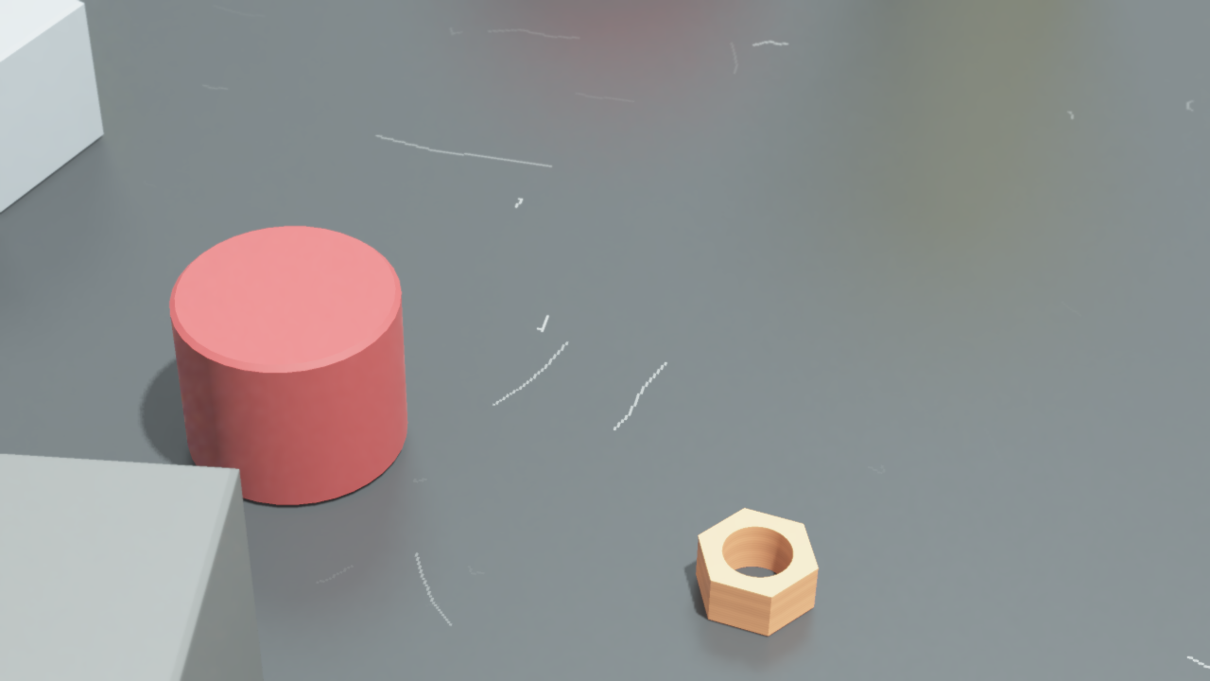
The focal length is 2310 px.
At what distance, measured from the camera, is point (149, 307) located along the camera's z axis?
1.291ft

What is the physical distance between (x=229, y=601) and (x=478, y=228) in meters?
0.145

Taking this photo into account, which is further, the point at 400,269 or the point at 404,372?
the point at 400,269

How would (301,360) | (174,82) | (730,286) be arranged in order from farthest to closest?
(174,82) > (730,286) > (301,360)

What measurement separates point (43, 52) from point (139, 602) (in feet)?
0.567

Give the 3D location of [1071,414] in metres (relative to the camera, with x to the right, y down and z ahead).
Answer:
(0.076, 0.012, 0.377)

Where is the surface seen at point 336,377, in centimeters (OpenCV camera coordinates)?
(-4.0, 0.6, 34.3)

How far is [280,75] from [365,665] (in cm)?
15.4

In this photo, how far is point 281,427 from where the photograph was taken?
13.63 inches

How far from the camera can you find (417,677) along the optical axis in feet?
1.087

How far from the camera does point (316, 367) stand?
0.340 meters

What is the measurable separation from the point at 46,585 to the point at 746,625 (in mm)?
114

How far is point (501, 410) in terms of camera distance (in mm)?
375

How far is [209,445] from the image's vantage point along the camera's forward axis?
355 mm

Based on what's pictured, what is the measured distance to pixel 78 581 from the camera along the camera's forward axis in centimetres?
26.4

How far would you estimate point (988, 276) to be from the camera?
0.404 meters

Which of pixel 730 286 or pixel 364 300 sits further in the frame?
pixel 730 286

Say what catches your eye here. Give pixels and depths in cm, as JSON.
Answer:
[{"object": "nut", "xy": [760, 550], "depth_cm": 34.7}]
